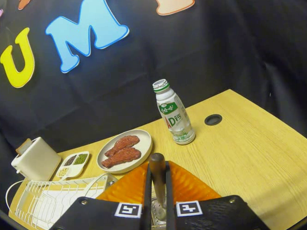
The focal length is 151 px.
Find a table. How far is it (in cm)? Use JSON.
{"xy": [265, 162], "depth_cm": 20.9}
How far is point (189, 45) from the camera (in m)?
0.519
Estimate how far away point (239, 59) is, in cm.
54.8
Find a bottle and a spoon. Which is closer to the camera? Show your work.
Bottle: pixel (174, 112), depth ≈ 32.9 cm
Spoon: pixel (157, 182), depth ≈ 11.9 cm
Depths: 11.9 < 32.9
Closer to the camera: spoon
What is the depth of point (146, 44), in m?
0.512
